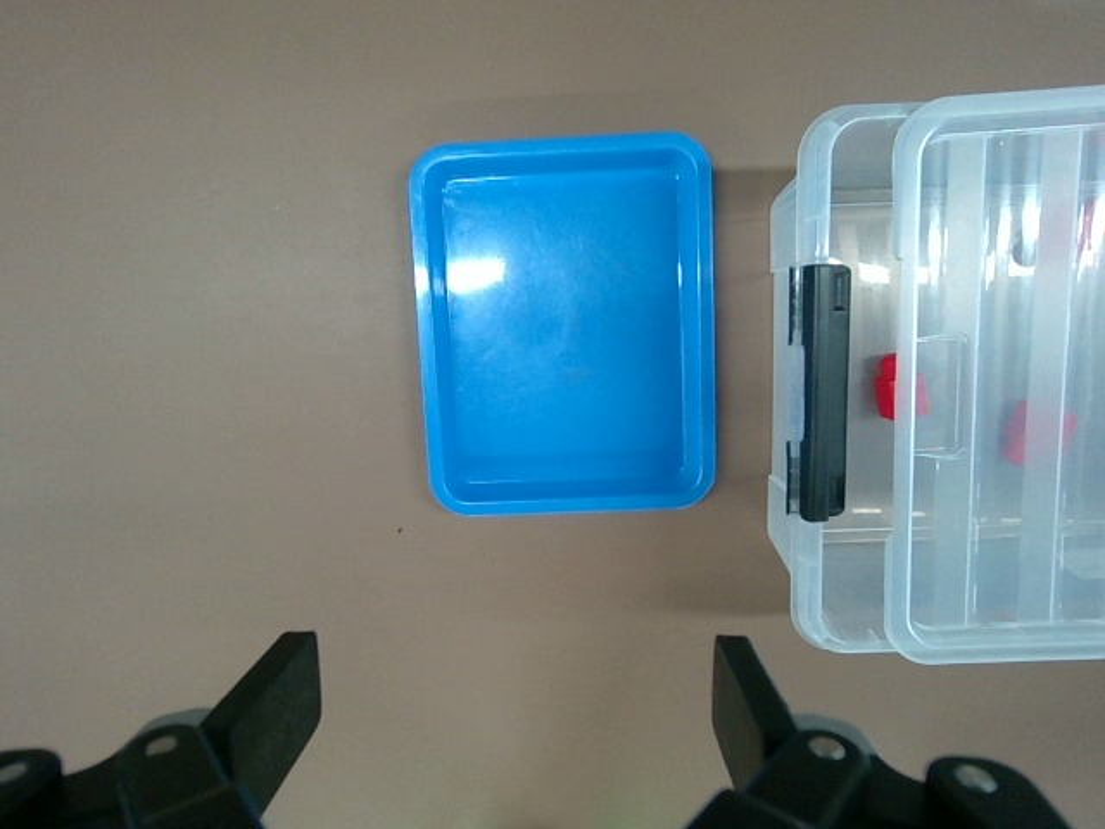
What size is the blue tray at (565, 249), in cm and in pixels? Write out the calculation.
True size ≈ 33.1 cm
Edges: (558, 140), (576, 509)
Size in the image = sqrt((576 - 558)^2 + (509 - 140)^2) = 369 px
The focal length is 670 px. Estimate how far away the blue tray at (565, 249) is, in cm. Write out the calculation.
Depth = focal length * true size / size in the image = 670 * 33.1 / 369 = 60.1 cm
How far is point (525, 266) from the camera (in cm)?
62.0
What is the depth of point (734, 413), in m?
0.638
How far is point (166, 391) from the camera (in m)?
0.644
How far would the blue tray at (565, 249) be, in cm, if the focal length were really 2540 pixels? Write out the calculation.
Depth = focal length * true size / size in the image = 2540 * 33.1 / 369 = 227.8 cm
